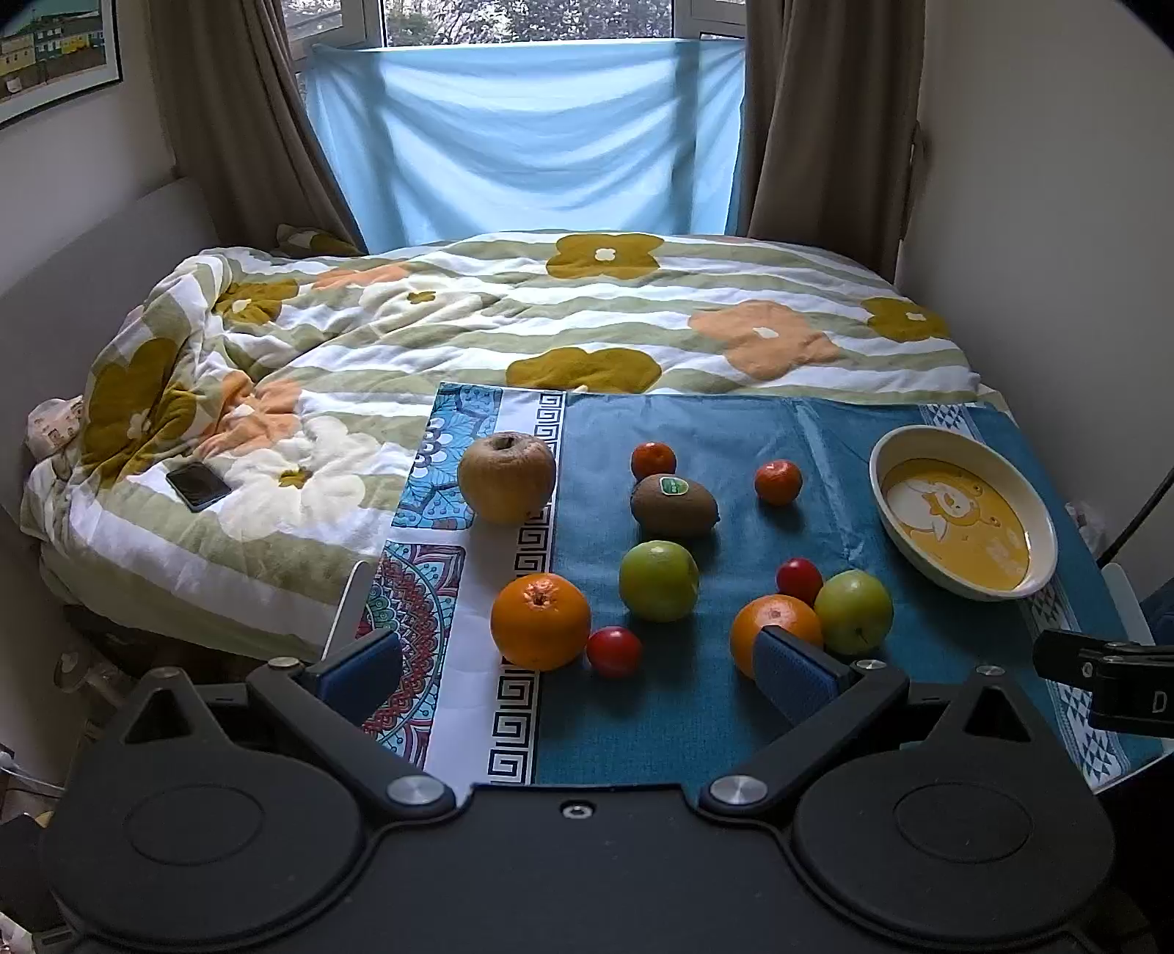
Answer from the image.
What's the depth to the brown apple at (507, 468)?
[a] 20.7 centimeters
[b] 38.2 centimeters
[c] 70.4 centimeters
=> b
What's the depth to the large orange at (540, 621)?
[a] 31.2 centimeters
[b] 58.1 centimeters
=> a
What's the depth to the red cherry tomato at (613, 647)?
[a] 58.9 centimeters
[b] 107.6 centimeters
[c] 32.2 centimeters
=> c
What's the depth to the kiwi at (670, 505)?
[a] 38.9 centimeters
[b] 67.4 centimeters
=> a
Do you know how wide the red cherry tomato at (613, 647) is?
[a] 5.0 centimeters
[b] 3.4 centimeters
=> b
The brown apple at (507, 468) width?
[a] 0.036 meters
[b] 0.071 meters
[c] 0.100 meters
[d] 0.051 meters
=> b
